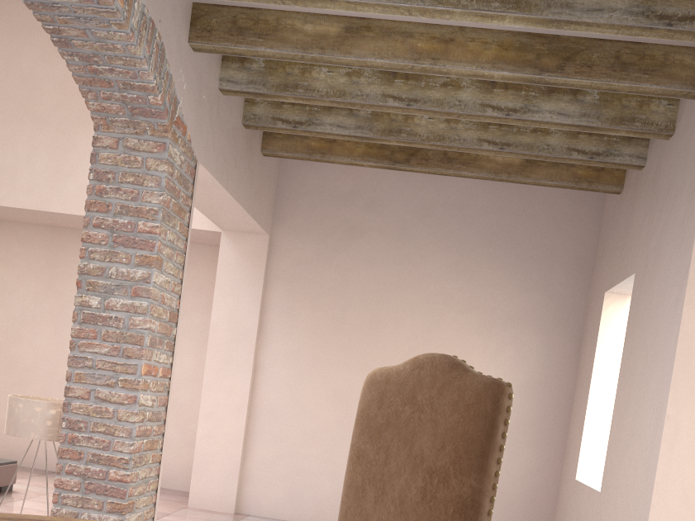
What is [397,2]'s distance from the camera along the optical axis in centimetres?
342

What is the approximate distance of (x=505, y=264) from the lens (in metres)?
5.96

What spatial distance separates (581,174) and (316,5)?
257 centimetres

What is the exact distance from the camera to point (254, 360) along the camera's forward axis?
601 centimetres

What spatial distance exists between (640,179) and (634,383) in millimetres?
1421

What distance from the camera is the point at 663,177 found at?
4.33 metres

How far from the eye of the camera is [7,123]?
662cm

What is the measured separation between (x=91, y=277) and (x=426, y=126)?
2290 millimetres

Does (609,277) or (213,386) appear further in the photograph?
(213,386)

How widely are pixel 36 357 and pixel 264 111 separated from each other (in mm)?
3482

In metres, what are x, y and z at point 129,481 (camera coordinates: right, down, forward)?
(-1.10, 1.09, 3.63)

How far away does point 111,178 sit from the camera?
393cm

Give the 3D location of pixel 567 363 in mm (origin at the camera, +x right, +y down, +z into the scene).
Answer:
(1701, 783, 5766)

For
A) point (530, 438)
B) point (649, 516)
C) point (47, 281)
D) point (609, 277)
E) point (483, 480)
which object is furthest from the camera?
point (47, 281)

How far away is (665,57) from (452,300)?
101 inches

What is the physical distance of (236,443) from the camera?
5.85 m

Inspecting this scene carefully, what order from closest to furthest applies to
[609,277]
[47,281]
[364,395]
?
[364,395] < [609,277] < [47,281]

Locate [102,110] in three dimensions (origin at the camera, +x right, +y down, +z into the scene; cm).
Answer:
(-118, -70, 391)

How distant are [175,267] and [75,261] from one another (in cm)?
336

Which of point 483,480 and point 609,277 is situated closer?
point 483,480

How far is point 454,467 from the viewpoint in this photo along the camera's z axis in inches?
71.2

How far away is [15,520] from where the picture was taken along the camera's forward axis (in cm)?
146
